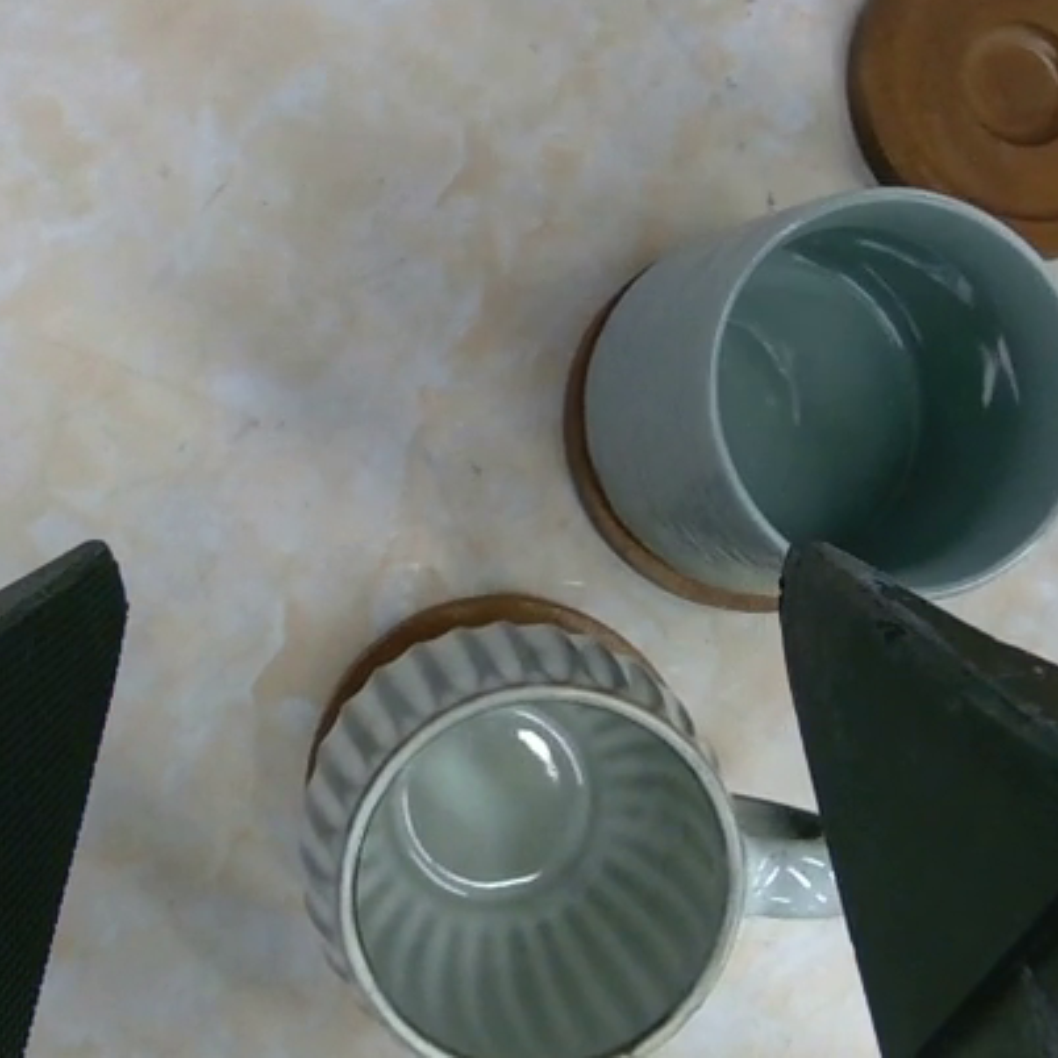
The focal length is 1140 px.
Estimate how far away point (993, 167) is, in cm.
34.6
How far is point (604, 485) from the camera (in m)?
0.32
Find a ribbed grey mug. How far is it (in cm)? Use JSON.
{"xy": [514, 848], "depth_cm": 30.9}
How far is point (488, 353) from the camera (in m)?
0.33
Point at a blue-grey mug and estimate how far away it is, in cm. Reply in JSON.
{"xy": [856, 388], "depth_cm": 33.0}
